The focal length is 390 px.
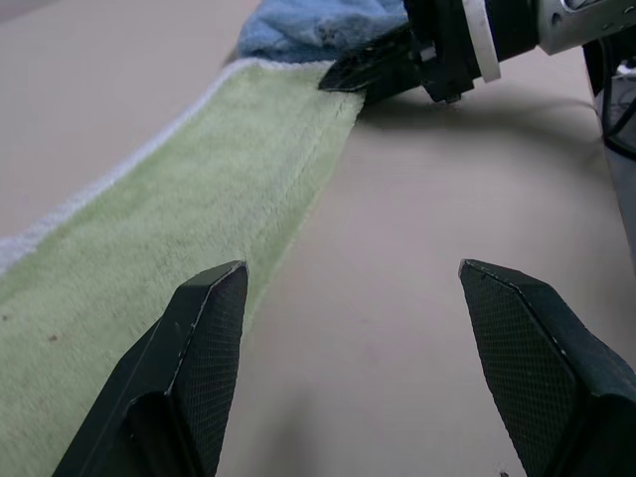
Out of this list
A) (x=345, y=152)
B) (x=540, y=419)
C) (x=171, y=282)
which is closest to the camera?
(x=540, y=419)

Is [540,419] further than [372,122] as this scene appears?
No

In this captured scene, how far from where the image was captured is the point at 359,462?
0.417 feet

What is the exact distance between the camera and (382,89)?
0.857ft

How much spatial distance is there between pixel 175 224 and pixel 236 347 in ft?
0.406

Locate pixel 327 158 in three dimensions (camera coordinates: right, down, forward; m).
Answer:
(0.006, -0.049, 0.236)

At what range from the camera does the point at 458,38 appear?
0.226 meters

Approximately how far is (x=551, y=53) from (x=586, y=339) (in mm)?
226

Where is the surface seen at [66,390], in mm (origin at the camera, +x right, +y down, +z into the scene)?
(-92, 55, 142)

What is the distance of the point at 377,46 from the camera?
26.3cm

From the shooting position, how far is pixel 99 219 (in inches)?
7.99

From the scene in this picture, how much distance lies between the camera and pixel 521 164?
235 mm

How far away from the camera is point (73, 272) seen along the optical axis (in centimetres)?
17.9

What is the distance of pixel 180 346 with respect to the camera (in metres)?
0.064

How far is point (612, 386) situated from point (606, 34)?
0.233 m

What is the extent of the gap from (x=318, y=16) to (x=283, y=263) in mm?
214

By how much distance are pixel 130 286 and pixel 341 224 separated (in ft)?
0.337

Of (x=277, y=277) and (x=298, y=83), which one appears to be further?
(x=298, y=83)

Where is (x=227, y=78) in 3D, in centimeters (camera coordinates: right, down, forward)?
(-7.1, -12.7, 30.6)

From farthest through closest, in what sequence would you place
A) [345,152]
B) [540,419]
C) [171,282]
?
[345,152] > [171,282] > [540,419]

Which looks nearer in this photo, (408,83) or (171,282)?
(171,282)

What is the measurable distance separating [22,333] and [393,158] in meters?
0.204

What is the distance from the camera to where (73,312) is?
0.541 ft
